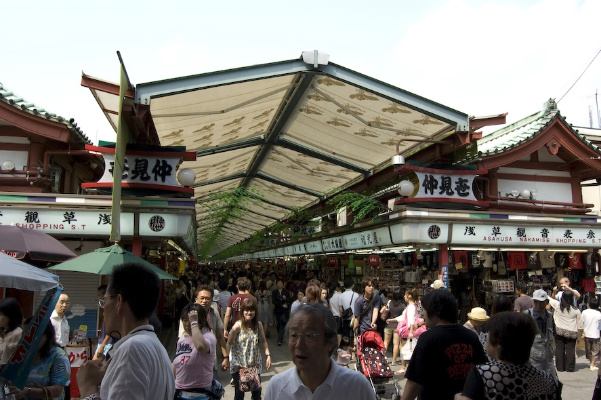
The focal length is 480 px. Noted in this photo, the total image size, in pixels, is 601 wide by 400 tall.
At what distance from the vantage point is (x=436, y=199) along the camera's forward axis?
11125 mm

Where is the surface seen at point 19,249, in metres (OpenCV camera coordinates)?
(-3.84, 0.67, 6.60)

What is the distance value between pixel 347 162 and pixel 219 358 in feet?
20.4

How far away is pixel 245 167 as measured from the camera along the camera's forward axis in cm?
1584

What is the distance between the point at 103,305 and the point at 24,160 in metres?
9.20

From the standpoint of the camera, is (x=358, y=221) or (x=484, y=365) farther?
(x=358, y=221)

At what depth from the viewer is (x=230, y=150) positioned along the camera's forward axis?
1299 centimetres

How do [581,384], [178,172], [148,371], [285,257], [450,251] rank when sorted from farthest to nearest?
[285,257], [450,251], [178,172], [581,384], [148,371]

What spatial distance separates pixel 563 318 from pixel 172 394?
9.84m

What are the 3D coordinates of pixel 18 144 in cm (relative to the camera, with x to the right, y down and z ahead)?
(-637, -125, 1093)

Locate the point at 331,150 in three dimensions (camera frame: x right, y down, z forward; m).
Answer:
(0.83, -1.33, 12.91)

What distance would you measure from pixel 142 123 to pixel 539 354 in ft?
25.9

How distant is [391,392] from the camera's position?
7.60 m

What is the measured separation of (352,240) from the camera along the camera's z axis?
1423 cm

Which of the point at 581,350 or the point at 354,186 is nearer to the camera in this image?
the point at 581,350

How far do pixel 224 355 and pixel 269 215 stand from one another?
15389 millimetres

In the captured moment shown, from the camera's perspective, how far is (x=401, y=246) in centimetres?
1227

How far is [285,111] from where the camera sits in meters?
10.8

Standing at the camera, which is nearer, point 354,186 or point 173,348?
point 173,348

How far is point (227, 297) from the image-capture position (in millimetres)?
11875

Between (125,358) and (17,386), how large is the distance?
6.23 feet

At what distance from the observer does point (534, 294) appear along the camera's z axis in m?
7.70

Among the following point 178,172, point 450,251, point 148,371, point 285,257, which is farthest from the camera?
point 285,257
